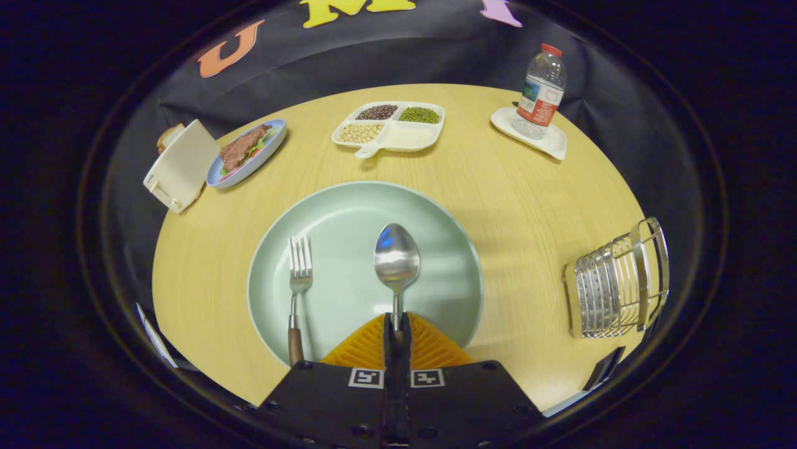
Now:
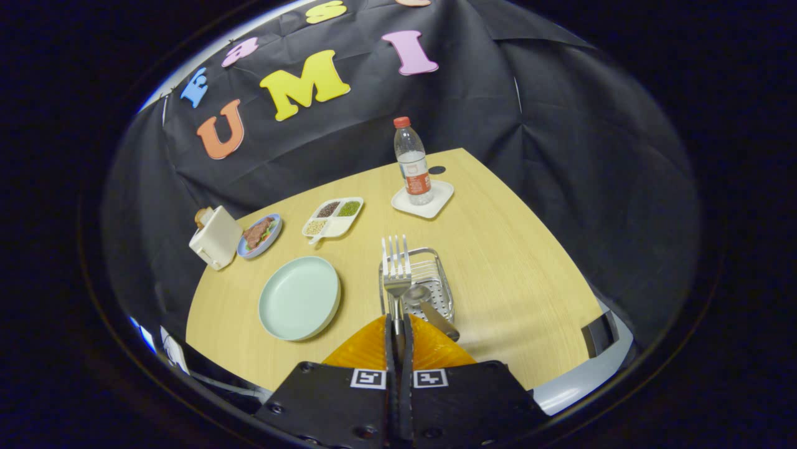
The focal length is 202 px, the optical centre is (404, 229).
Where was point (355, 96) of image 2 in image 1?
[418, 15]
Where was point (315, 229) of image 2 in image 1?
[361, 135]
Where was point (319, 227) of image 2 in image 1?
[368, 134]
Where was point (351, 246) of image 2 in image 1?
[444, 170]
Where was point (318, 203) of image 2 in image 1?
[353, 106]
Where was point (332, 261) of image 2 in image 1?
[417, 190]
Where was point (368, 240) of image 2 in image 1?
[475, 166]
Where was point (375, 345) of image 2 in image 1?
on the gripper
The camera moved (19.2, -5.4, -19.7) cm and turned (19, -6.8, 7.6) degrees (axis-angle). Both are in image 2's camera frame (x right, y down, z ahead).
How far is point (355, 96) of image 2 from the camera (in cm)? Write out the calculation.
In image 1: (418, 15)
Lens distortion: too large to triangulate
Estimated depth ≈ 63.0 cm
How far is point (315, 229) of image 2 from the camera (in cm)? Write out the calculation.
In image 1: (361, 135)
Lens distortion: too large to triangulate
Estimated depth ≈ 50.0 cm
